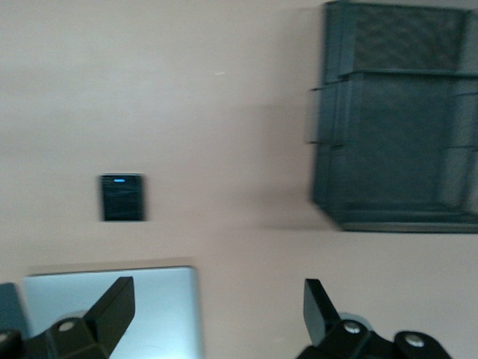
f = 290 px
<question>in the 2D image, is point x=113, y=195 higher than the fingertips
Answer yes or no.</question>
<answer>Yes</answer>
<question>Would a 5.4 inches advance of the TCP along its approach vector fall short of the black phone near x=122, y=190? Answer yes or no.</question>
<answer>Yes</answer>
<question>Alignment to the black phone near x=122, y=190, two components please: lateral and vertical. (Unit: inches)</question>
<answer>Left by 7.5 inches, then up by 0.2 inches</answer>
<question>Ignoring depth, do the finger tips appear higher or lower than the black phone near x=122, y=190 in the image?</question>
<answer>Lower</answer>
